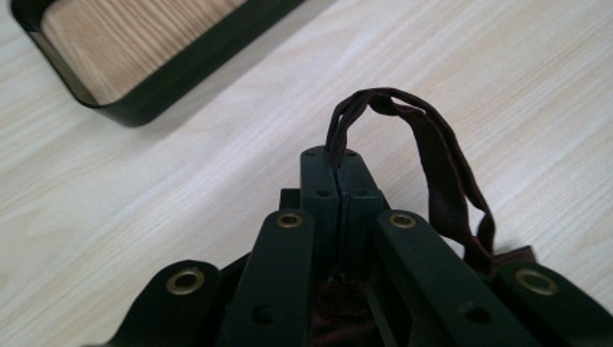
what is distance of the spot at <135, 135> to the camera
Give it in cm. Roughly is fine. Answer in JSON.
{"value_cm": 18}

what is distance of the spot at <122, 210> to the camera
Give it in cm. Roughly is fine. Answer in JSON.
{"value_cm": 17}

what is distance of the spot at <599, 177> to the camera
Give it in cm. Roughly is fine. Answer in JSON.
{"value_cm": 17}

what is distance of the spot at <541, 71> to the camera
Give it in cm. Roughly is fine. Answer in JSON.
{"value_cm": 18}

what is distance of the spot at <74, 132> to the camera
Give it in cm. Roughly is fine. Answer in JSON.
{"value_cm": 18}

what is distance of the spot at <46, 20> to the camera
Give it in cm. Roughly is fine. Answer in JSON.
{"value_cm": 19}

